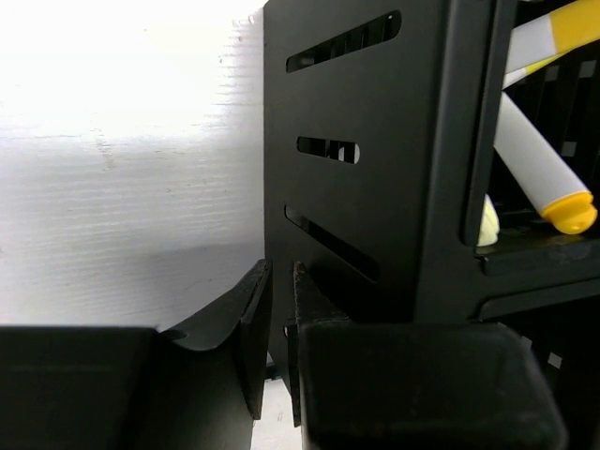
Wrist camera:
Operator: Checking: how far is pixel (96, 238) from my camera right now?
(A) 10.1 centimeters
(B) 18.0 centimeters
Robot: B
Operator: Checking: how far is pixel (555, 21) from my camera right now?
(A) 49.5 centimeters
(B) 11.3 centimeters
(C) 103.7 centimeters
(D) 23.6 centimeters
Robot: B
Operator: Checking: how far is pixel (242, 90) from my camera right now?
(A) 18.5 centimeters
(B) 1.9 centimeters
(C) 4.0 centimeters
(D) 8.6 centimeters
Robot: A
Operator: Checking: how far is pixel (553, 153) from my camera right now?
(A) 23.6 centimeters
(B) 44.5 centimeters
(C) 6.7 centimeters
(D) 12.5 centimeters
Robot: D
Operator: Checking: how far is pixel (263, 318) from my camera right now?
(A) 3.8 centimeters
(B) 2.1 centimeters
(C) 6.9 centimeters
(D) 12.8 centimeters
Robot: D
